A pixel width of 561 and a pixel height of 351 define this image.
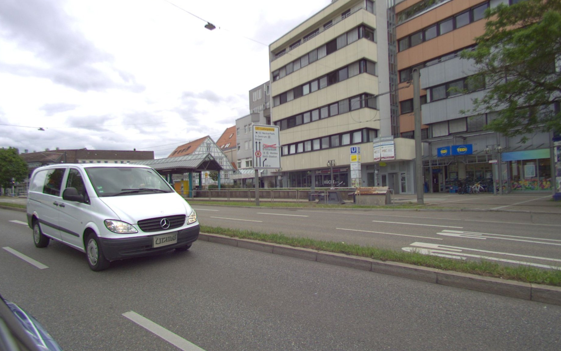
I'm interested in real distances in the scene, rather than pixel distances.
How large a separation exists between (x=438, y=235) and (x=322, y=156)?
3057 centimetres

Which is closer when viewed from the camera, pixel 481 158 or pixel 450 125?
pixel 481 158

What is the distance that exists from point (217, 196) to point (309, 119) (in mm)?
17527

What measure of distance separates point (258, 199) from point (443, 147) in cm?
1954

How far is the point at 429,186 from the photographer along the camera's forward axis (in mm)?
34458

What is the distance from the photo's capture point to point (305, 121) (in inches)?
1668

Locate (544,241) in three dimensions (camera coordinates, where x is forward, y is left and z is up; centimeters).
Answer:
(759, -649, -158)

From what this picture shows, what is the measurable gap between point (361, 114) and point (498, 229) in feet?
83.5

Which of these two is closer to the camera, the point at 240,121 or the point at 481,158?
the point at 481,158

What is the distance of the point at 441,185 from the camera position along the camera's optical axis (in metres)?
34.2

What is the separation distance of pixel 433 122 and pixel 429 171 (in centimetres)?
552

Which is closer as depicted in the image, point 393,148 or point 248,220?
point 248,220

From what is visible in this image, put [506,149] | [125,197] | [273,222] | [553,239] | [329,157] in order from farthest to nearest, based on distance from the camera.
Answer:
1. [329,157]
2. [506,149]
3. [273,222]
4. [553,239]
5. [125,197]

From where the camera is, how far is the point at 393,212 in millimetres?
16048

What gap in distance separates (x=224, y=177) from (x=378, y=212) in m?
52.0

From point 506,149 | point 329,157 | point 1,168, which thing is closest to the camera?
point 506,149

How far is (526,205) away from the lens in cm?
1627

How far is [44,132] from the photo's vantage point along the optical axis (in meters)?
30.7

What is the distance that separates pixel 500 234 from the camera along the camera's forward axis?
8.69 metres

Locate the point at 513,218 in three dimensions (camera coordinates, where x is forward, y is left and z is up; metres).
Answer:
(12.76, -9.66, -1.71)

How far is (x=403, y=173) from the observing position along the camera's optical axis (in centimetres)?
3249

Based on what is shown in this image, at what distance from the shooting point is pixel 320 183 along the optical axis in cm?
4205

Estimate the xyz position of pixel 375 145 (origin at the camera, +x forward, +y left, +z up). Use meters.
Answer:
(31.87, -9.87, 3.01)
